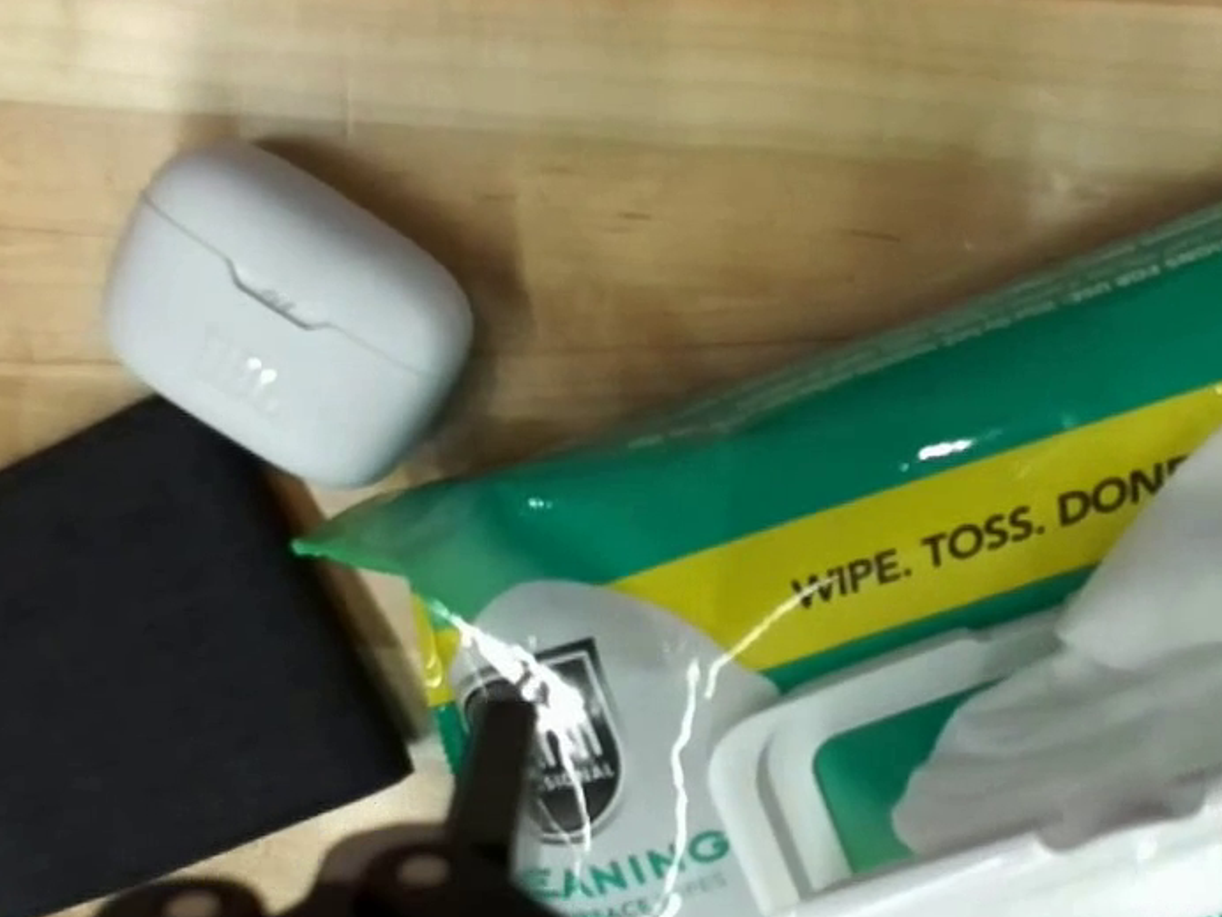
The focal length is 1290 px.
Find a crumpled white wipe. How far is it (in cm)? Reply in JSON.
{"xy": [1169, 689], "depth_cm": 18.3}
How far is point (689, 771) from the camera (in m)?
0.213
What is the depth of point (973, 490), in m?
0.197
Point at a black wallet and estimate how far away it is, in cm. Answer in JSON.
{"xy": [90, 670], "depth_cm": 26.7}
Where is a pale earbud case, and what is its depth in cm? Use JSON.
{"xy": [288, 310], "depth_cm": 22.4}
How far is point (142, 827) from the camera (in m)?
0.278
